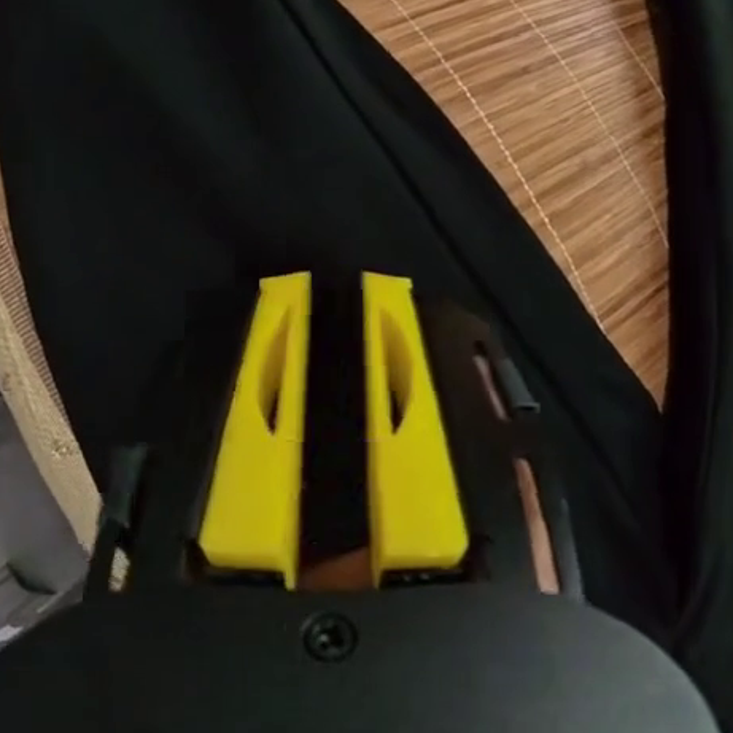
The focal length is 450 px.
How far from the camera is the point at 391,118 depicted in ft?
0.602

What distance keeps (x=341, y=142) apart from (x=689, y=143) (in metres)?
0.207

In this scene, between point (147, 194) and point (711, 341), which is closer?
point (147, 194)

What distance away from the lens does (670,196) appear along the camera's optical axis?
0.215 metres

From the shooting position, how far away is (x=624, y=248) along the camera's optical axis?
0.216m

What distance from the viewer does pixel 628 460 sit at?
8.75 inches

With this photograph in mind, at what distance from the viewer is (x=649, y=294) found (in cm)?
22.1

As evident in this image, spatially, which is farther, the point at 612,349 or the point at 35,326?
the point at 612,349

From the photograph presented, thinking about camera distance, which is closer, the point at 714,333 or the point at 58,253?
the point at 58,253

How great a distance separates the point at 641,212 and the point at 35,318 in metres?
0.327

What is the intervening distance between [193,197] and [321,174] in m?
0.057

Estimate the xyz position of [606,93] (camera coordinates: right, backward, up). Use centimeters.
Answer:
(14.6, -20.7, 15.5)

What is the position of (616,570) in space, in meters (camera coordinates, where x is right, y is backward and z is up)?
(0.146, -0.226, -0.123)

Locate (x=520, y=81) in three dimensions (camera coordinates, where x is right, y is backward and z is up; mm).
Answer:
(87, -199, 151)

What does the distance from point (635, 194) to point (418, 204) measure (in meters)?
0.137

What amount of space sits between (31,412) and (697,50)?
17.19 inches

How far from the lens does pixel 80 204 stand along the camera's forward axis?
164 millimetres

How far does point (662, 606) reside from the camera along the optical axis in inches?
9.03

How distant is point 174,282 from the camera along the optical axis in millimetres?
176

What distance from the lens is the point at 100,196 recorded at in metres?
0.165

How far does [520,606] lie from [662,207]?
257 millimetres
